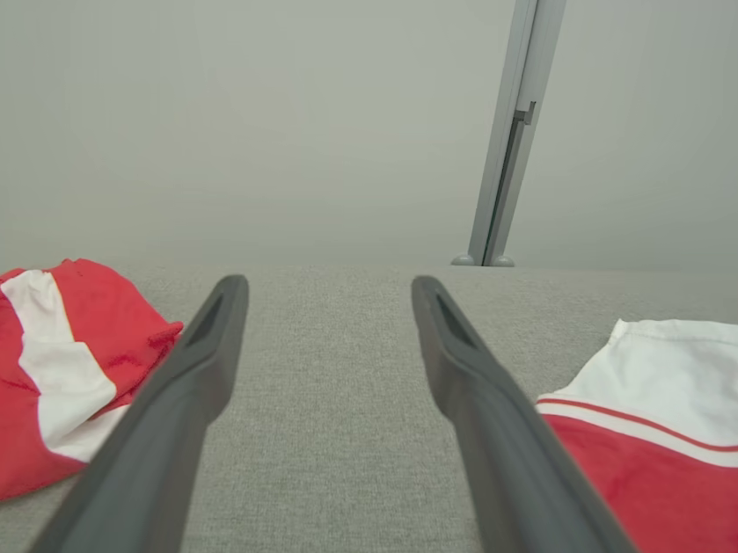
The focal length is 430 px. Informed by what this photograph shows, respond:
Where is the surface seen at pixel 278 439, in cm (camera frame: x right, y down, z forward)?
(-5.0, 8.9, 23.5)

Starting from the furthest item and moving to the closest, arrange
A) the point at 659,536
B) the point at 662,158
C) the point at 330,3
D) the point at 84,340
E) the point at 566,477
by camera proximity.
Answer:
the point at 662,158, the point at 330,3, the point at 84,340, the point at 659,536, the point at 566,477

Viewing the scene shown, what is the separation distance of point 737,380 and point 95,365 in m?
0.364

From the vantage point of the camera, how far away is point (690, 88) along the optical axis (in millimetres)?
641

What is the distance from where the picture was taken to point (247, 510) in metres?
0.200

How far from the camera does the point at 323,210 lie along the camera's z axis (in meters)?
0.700

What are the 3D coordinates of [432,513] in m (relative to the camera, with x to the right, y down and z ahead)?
(0.029, 0.111, 0.206)

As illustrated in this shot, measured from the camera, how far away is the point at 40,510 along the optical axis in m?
0.190

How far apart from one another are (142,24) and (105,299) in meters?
0.471

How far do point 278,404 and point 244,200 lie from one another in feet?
1.623

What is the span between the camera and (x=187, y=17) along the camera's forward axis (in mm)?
553

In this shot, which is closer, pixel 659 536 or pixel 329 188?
pixel 659 536

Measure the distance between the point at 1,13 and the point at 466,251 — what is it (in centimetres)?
78.5

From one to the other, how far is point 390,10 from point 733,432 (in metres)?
0.581

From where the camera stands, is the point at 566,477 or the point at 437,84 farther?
the point at 437,84

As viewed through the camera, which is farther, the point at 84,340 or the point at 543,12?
the point at 543,12

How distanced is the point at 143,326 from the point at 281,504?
0.470 ft

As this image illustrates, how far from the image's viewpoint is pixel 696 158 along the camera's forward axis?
0.695 m

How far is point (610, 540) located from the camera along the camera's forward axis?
0.175ft

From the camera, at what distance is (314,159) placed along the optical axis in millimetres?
659

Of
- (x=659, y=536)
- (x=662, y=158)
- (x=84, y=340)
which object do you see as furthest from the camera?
(x=662, y=158)

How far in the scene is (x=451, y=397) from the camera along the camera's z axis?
0.263 feet

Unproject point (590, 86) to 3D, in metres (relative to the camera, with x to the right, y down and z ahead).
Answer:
(0.326, -0.279, 0.633)
